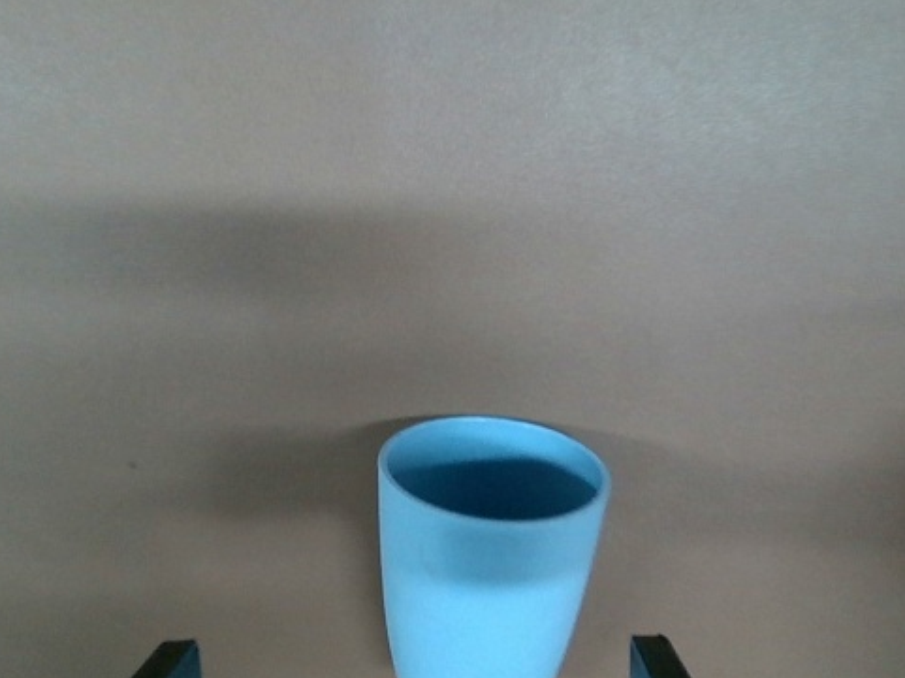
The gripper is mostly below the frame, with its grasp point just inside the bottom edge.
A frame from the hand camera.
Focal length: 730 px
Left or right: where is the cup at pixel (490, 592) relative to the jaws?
Right, I think.
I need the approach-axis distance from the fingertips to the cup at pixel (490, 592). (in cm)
Around 7.1 cm forward.
